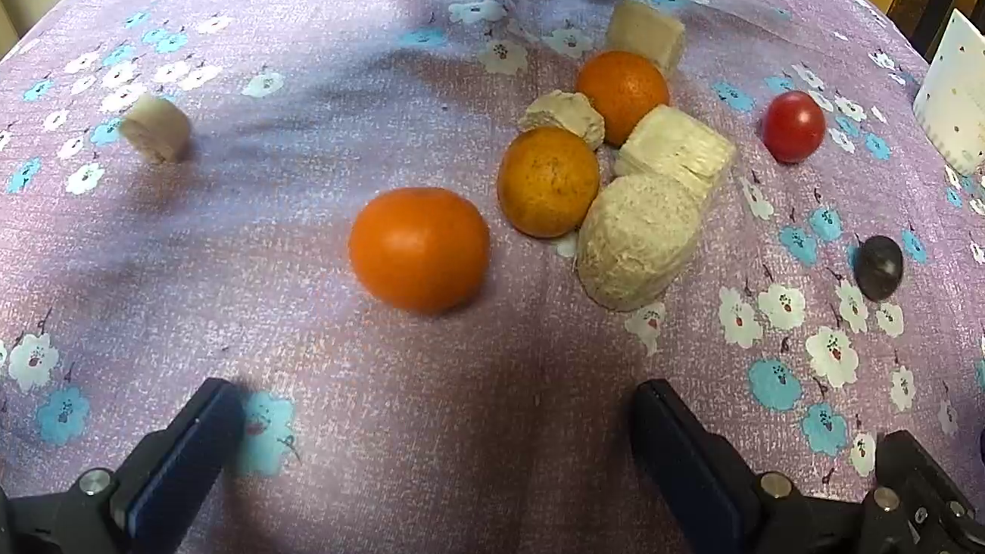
Find the depth of the red tomato at (792, 128). In cm, please. Round it.
About 15 cm.
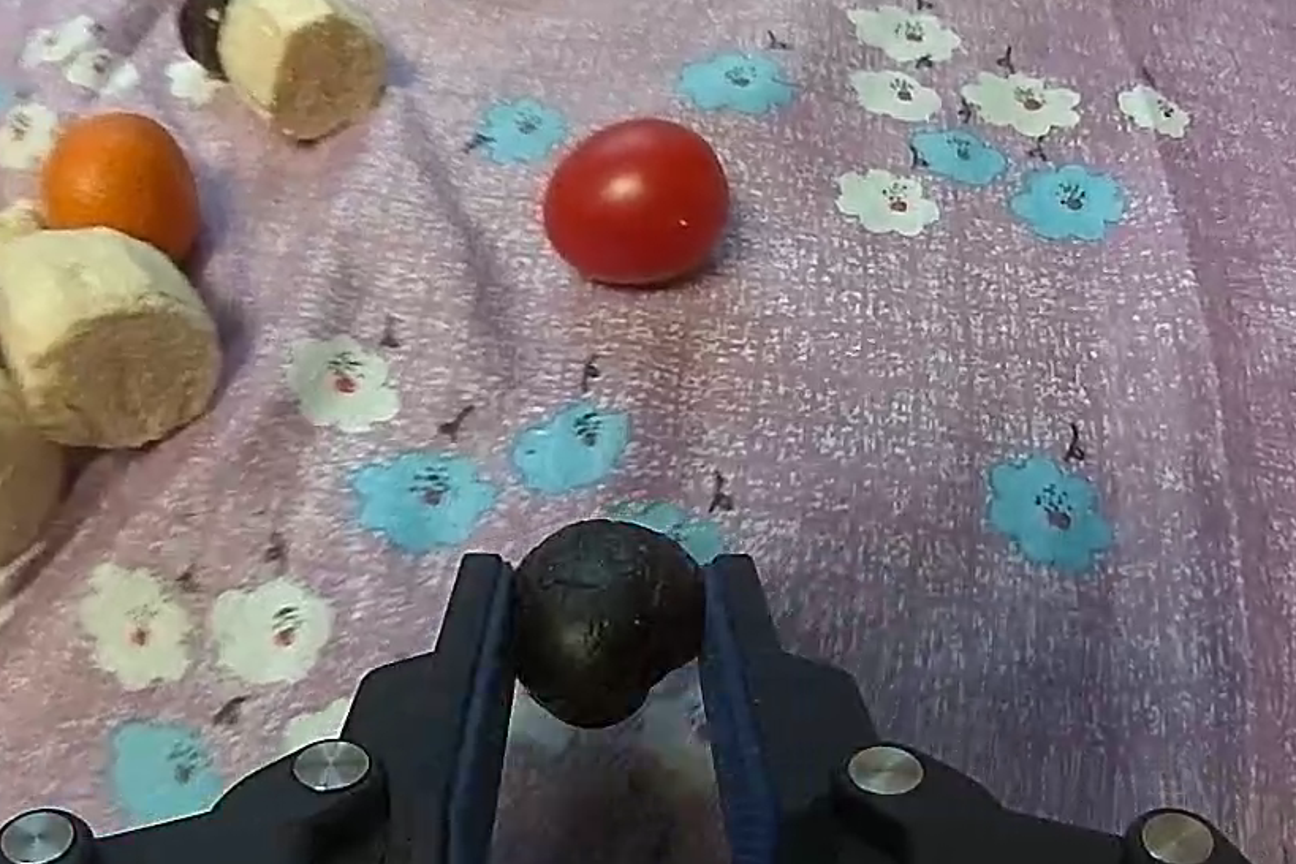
Find the depth of the purple flowered cloth at (1098, 399). In cm, please. Round it.
About 16 cm.
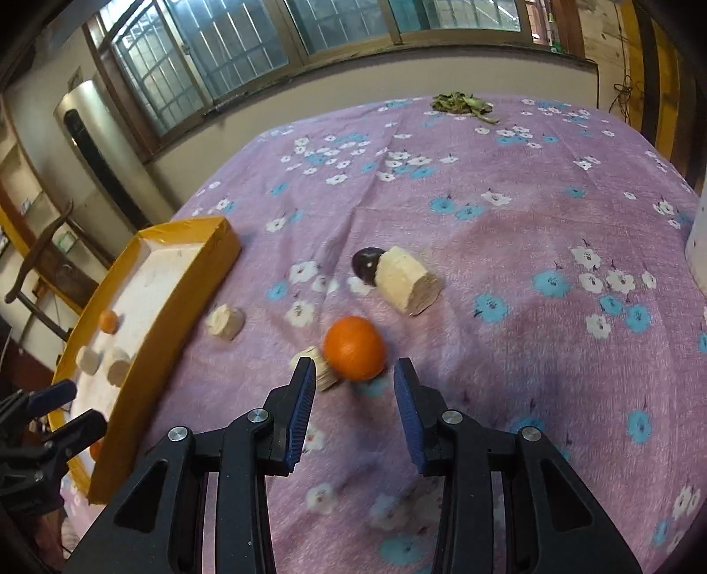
Find the depth of the dark fruit at (364, 262). In cm, please. Round it.
About 17 cm.
